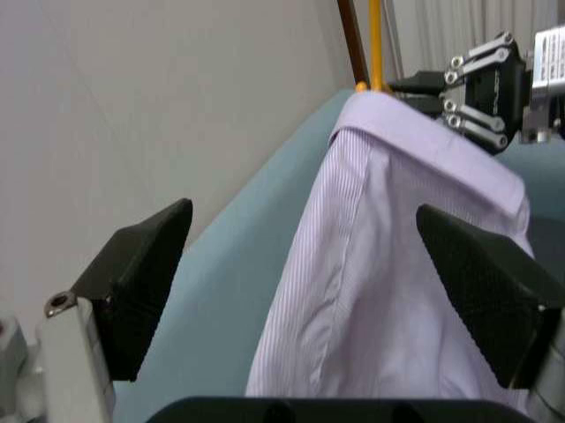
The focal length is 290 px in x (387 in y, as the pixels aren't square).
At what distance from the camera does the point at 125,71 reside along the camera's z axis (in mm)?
551

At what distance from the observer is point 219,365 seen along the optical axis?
0.649 metres

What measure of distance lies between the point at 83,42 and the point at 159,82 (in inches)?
5.42

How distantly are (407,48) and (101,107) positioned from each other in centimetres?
117.2

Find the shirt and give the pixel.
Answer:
(398, 292)

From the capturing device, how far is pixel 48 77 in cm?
46.7

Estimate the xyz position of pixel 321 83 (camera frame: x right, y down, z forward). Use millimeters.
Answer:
(140, -330, 966)

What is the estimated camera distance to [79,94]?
50.1 centimetres

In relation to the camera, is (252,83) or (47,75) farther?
(252,83)

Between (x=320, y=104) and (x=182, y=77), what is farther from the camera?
(x=320, y=104)

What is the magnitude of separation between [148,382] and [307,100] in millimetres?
724

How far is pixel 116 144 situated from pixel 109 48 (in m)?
0.133

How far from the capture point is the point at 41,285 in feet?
1.567

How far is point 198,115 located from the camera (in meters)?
0.668

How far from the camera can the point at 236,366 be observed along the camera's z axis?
675 mm

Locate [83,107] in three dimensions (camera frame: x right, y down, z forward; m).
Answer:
(-0.352, -0.143, 0.507)

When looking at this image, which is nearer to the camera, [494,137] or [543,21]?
[494,137]

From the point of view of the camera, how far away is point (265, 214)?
27.94 inches
